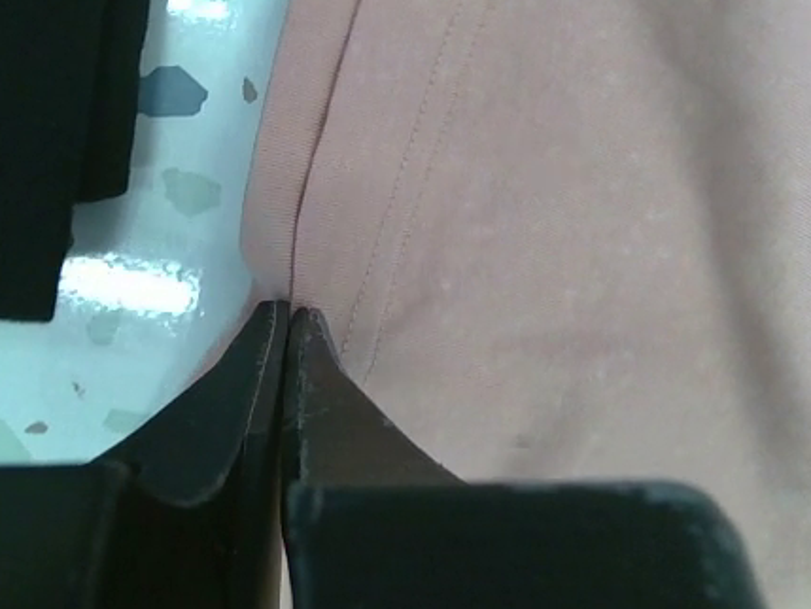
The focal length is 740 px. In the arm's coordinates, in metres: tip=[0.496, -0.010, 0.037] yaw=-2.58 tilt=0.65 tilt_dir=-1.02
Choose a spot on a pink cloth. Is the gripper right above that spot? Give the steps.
Pink cloth: at (590, 171)
Spot straight below the gripper: (293, 289)
Error right in the picture: about 0.067 m
Error up in the picture: about 0.028 m
Picture right, in the arm's axes = (cos(yaw), sin(yaw)) = (cos(-2.58), sin(-2.58)) = (-0.846, -0.533)
Picture up, in the arm's axes = (-sin(yaw), cos(yaw)) = (0.533, -0.846)
Move = error right * picture right + error up * picture up = 0.067 * (-0.846, -0.533) + 0.028 * (0.533, -0.846) = (-0.042, -0.059) m
Target = tip + move = (0.496, -0.010) + (-0.042, -0.059) = (0.454, -0.069) m
Length of the move = sqrt((-0.042)^2 + (-0.059)^2) = 0.072 m
Lined up (within 0.02 m)? 0.072 >= 0.02, so no
